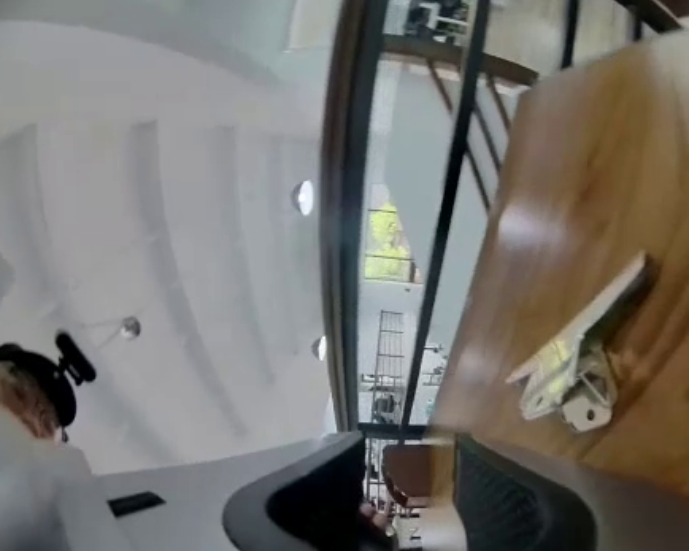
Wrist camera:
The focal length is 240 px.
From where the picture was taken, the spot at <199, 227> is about 336.8 centimetres away.
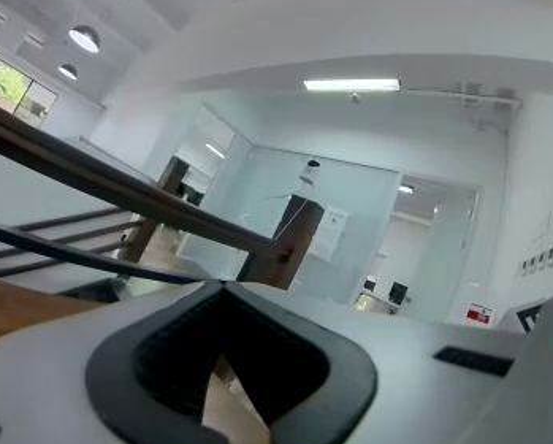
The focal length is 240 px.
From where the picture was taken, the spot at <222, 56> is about 192.1 centimetres away.
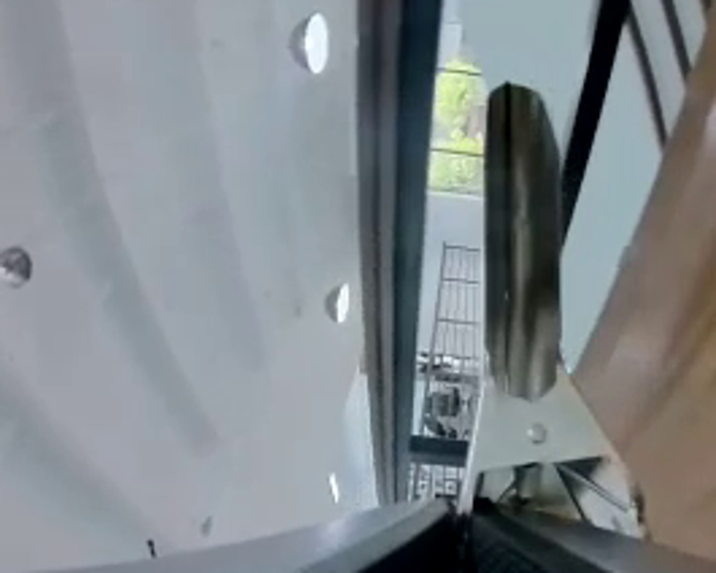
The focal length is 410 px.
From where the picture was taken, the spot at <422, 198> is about 48.9 centimetres away.
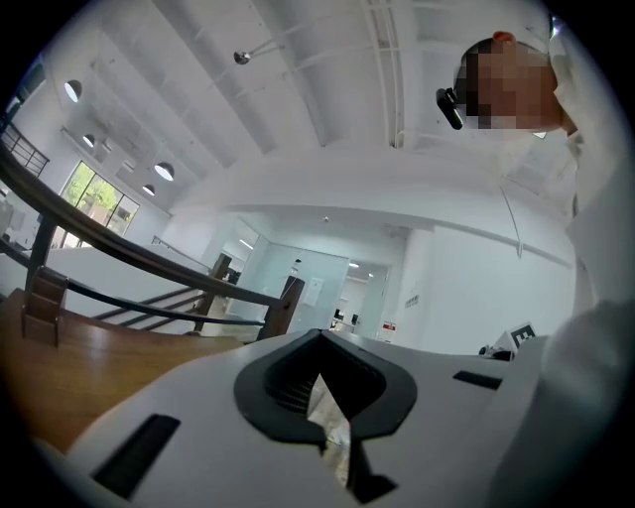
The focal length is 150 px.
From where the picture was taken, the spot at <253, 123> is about 222.1 centimetres away.
